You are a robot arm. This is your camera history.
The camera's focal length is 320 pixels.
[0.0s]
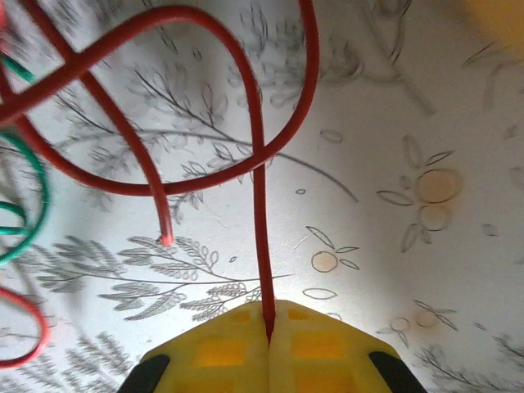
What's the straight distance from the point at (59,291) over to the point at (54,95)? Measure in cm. 7.6 cm.
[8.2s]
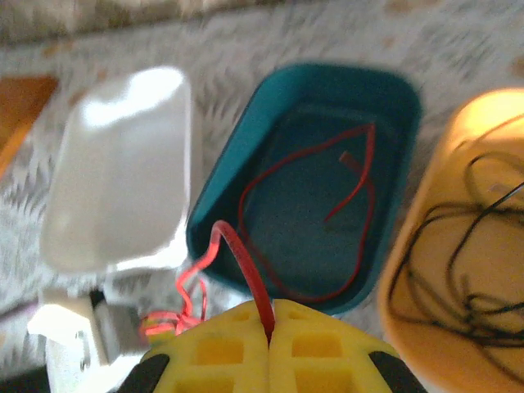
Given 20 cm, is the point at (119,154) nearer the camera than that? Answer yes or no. No.
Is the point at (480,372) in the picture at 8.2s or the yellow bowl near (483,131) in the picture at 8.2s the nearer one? The point at (480,372) in the picture at 8.2s.
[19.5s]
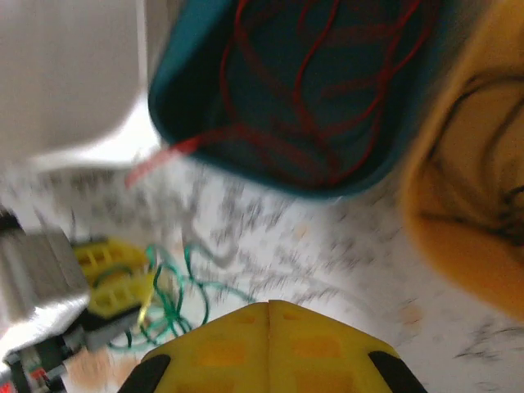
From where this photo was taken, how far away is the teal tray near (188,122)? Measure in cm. 24.2 cm.
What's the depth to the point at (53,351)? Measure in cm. 17.1 cm.
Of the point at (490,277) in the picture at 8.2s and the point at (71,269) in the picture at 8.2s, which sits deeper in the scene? The point at (71,269) in the picture at 8.2s.
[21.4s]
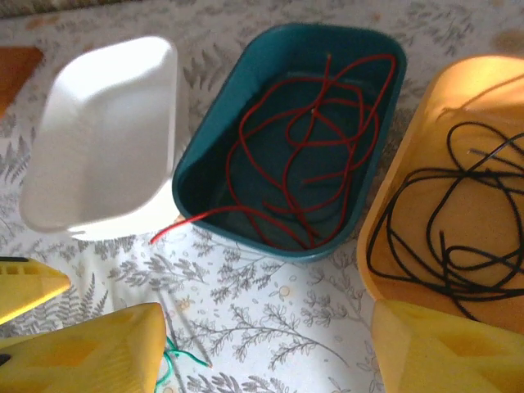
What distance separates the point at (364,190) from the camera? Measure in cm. 24.2 cm.
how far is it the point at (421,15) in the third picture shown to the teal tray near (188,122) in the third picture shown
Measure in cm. 19.2 cm.
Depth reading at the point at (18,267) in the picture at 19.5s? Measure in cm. 13.2 cm.
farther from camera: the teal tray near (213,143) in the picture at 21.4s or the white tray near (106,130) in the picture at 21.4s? The white tray.
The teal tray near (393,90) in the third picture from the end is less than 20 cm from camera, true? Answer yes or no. No.
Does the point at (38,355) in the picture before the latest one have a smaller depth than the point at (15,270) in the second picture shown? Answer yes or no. Yes.
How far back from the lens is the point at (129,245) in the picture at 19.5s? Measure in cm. 24.3 cm.
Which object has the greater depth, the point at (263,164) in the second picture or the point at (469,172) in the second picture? The point at (263,164) in the second picture.
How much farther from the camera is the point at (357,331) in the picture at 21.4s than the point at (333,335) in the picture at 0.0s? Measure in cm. 18.9 cm.
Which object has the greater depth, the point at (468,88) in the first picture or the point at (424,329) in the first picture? The point at (424,329) in the first picture.
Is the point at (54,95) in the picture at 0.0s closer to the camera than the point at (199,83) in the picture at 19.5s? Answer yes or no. Yes.
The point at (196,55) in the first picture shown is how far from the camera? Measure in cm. 9.6 cm.
